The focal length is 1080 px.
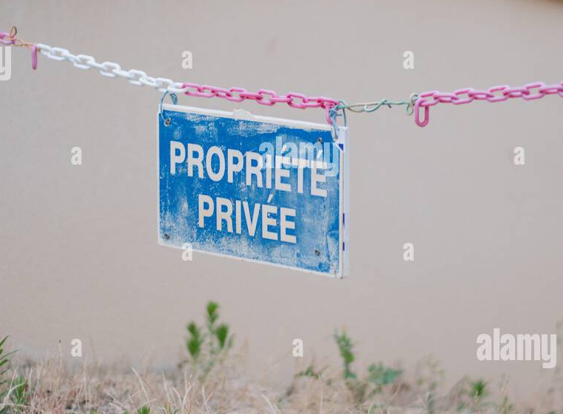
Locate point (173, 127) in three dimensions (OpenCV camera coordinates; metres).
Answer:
(-0.38, -0.28, 3.81)

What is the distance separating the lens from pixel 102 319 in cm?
556

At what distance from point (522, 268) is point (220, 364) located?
5.88ft

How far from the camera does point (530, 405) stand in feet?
19.0

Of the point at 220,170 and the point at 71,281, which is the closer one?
the point at 220,170

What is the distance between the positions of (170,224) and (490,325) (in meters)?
2.64

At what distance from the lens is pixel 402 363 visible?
5878 mm

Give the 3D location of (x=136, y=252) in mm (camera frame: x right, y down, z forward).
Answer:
(-746, 235, 5571)

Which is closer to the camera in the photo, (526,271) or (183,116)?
(183,116)

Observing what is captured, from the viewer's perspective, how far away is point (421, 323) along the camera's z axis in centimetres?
589

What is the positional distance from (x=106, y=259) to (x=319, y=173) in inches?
91.2

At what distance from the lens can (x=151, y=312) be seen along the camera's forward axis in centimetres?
562

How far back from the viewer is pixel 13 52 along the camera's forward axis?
530 cm

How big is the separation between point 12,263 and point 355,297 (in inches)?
70.4

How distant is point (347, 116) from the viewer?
225 inches

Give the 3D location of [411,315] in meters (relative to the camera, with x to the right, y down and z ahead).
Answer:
(0.71, 0.59, 5.87)

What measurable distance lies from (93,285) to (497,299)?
218cm

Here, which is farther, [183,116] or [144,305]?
[144,305]

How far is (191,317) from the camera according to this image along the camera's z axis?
5658 millimetres

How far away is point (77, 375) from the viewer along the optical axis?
4922mm

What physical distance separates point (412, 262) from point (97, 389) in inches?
74.9
